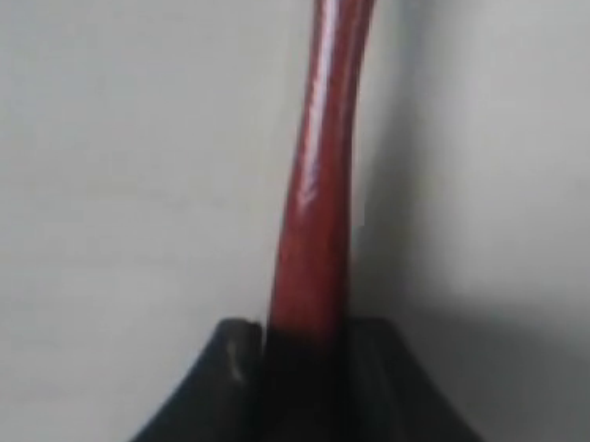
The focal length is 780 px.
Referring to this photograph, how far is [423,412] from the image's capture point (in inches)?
3.55

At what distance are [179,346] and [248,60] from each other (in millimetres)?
50

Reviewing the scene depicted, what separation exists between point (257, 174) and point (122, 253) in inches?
1.02

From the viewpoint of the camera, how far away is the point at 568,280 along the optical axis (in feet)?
0.430

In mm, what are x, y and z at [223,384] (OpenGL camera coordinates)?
(-9, -20, -95)

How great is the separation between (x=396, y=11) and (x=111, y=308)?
0.067m

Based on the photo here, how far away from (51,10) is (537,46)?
7.4cm

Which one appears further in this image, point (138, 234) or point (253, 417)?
point (138, 234)

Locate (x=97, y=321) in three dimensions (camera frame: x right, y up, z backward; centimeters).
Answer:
(-3.3, -1.7, -13.2)

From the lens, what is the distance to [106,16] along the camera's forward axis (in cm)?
11.5

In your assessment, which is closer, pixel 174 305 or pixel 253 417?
pixel 253 417

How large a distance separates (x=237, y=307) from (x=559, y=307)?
5.4 centimetres

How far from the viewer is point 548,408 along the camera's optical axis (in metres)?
0.139

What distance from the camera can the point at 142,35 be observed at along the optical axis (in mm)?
116

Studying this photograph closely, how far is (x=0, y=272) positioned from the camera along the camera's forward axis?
12.9 cm

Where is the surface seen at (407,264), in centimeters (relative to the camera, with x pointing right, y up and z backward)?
(1.9, -0.7, -13.0)

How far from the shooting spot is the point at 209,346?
10.6 cm

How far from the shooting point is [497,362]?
136mm

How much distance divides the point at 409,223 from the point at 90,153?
5.2 cm

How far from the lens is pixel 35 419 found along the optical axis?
13.8 cm

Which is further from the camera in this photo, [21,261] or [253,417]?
[21,261]
